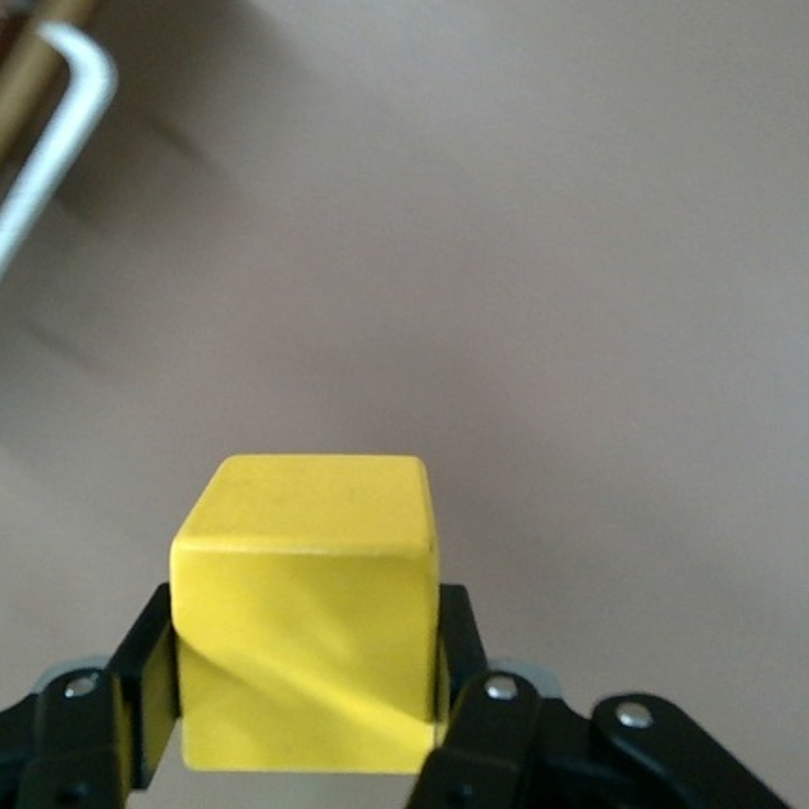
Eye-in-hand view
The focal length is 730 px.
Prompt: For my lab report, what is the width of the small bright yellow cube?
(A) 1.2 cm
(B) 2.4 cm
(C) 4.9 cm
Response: (C) 4.9 cm

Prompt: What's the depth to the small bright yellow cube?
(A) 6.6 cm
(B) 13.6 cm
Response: (B) 13.6 cm

